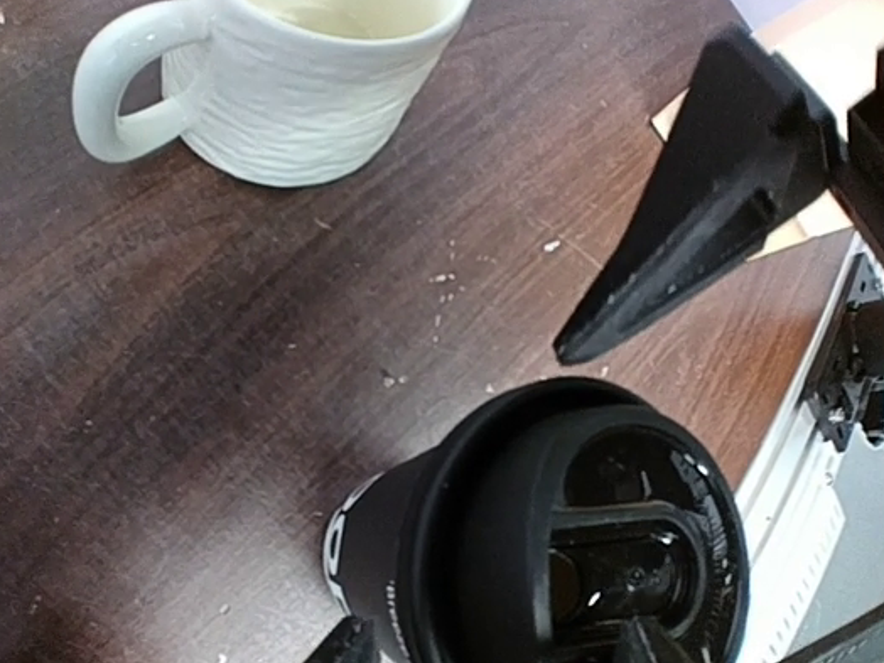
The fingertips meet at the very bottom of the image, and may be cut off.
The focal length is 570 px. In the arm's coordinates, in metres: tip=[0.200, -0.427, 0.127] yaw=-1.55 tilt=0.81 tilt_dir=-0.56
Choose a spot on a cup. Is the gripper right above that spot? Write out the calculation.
Cup: pixel (299, 41)
Spot straight below the gripper: (498, 646)
Gap right in the picture ≈ -0.044 m
Gap up in the picture ≈ 0.138 m
Picture right, in the arm's axes = (cos(yaw), sin(yaw)) = (cos(-1.55), sin(-1.55)) = (0.021, -1.000)
Picture up, in the arm's axes = (-sin(yaw), cos(yaw)) = (1.000, 0.021)
Move = gap right × picture right + gap up × picture up = -0.044 × (0.021, -1.000) + 0.138 × (1.000, 0.021) = (0.137, 0.047) m
Target = tip + move = (0.200, -0.427) + (0.137, 0.047) = (0.337, -0.380) m
Distance to move = √(0.137² + 0.047²) = 0.145 m
Lined up (within 0.02 m)? 0.145 ≥ 0.02, so no
